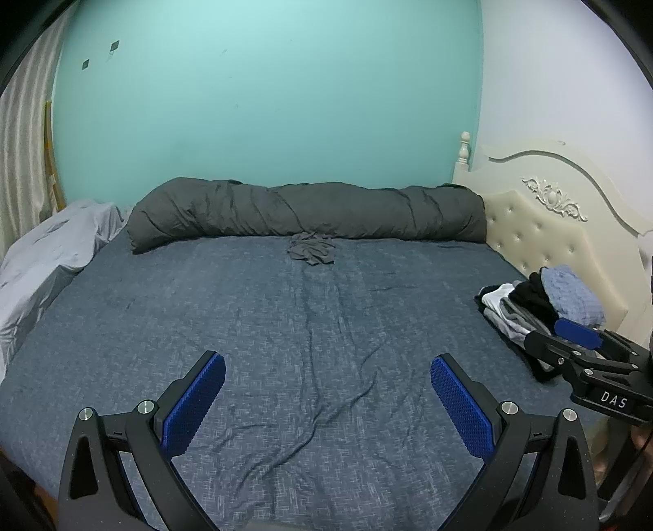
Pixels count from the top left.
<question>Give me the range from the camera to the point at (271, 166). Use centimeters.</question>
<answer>120.4 cm</answer>
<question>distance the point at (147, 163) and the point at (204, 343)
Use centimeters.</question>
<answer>119.1 cm</answer>
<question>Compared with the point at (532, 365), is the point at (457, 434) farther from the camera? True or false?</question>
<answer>false</answer>
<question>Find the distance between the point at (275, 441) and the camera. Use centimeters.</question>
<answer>38.9 cm</answer>
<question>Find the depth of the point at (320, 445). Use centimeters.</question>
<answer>39.3 cm</answer>
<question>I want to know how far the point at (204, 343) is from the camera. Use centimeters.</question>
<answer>54.9 cm</answer>
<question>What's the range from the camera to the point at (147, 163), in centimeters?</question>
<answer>104.5 cm</answer>
